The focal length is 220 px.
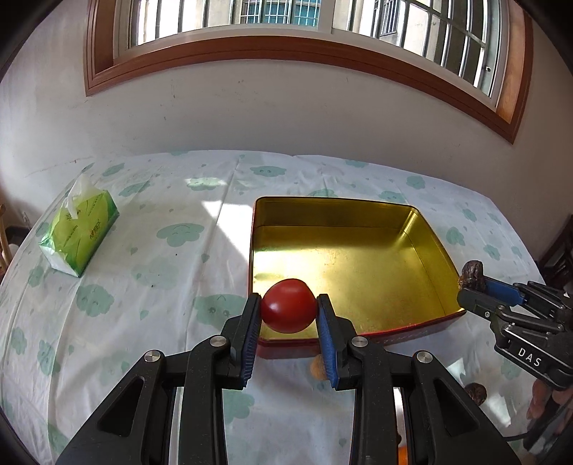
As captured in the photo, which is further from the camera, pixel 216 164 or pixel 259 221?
pixel 216 164

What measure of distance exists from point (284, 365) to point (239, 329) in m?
0.123

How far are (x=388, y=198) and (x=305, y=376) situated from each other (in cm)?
34.4

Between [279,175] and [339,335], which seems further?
[279,175]

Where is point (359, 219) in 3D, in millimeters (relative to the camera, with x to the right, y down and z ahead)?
(101, -32, 299)

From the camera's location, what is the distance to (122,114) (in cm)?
45.8

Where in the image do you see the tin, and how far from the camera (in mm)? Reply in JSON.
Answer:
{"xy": [344, 258], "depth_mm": 272}

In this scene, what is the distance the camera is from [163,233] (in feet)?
0.898

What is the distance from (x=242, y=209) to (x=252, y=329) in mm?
256

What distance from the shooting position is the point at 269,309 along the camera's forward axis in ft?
0.357

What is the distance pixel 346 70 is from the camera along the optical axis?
16.37 inches

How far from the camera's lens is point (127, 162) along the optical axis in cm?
41.3

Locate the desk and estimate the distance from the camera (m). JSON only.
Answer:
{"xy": [161, 286], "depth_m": 0.217}

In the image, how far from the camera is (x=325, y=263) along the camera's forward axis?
0.864 feet

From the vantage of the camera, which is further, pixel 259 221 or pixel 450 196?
pixel 450 196

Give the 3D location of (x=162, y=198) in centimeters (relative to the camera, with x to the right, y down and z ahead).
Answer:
(-21.4, -7.3, 32.6)

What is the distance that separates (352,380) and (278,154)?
0.459 m

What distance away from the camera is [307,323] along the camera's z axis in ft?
0.359

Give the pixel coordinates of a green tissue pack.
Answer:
(79, 238)

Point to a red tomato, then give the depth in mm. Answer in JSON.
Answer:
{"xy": [288, 306], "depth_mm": 107}

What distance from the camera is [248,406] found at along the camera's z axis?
146 millimetres
